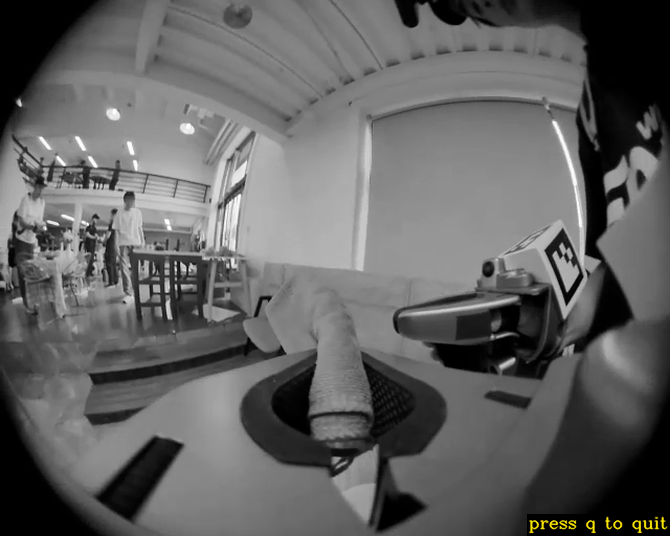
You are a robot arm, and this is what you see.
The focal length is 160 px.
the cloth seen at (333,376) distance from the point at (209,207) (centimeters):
669
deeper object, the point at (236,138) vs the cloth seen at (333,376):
point at (236,138)
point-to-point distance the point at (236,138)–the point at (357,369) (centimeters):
649
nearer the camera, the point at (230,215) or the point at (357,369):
point at (357,369)
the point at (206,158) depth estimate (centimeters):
415
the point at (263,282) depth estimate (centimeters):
176
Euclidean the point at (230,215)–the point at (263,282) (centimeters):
339
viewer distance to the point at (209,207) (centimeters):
453
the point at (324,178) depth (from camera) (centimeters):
139
